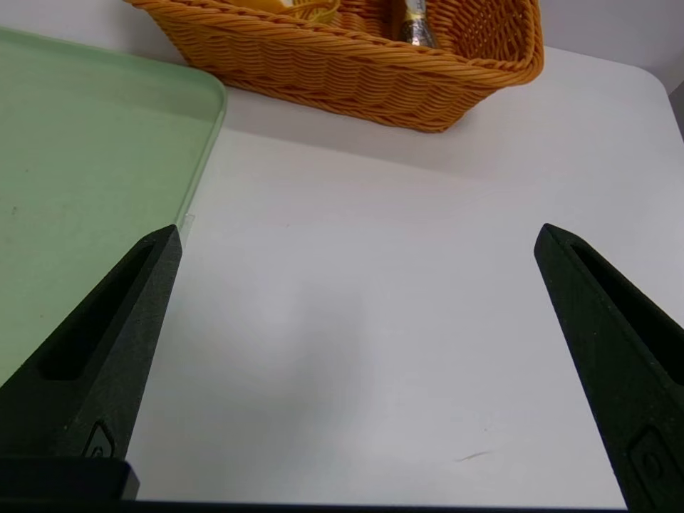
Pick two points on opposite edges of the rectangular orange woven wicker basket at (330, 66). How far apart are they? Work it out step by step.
Physical size ≈ 25.8 cm
Opposite edges: (192, 65), (542, 65)
Size in the image = 542 - 192 = 350 px
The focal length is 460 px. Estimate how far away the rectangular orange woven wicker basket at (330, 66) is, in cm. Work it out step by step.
Distance from the camera = focal length * physical size / size in the image = 460 * 25.8 / 350 = 33.9 cm
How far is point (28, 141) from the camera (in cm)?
32.5
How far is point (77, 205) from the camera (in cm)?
30.4
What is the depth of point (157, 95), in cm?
36.3
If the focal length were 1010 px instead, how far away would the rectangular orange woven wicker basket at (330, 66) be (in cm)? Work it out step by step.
Distance from the camera = focal length * physical size / size in the image = 1010 * 25.8 / 350 = 74.5 cm
